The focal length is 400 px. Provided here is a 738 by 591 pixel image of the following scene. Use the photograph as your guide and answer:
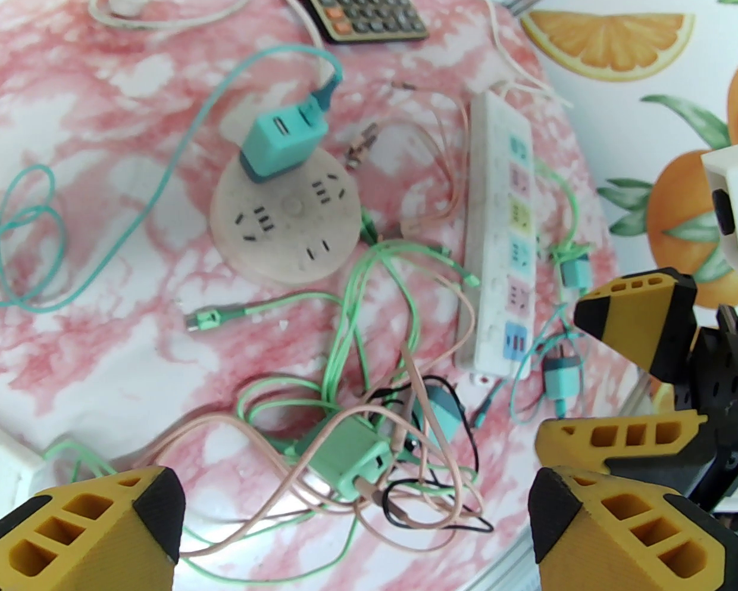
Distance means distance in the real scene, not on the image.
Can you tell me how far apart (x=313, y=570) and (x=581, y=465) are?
0.779 feet

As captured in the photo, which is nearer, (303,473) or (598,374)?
(303,473)

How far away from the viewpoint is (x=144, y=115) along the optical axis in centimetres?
22.8

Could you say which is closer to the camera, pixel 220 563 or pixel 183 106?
pixel 220 563

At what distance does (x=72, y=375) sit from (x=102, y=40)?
253 millimetres

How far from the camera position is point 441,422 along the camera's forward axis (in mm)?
290

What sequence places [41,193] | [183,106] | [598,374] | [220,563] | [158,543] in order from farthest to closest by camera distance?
[598,374] → [183,106] → [220,563] → [41,193] → [158,543]

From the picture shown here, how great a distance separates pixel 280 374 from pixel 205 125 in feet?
0.604

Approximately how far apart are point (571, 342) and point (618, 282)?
0.278 m

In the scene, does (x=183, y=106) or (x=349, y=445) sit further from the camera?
(x=183, y=106)

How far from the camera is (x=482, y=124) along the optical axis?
1.241 feet

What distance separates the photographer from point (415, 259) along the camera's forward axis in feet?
1.093

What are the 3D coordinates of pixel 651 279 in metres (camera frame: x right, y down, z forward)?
(0.159, -0.009, 0.181)

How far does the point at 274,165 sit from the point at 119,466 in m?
0.208

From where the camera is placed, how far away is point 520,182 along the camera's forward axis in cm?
38.4

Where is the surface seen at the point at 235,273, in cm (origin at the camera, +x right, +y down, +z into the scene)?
(-8.7, -1.4, 25.3)

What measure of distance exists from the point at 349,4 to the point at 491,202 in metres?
0.242

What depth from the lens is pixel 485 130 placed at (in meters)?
0.372

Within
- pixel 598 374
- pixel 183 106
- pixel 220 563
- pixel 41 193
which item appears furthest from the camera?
pixel 598 374

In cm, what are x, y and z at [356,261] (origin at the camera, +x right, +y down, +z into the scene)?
(-0.9, -2.6, 30.3)

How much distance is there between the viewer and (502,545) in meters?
0.355

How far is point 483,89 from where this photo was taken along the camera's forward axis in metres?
0.432

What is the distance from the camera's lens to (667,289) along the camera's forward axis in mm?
167
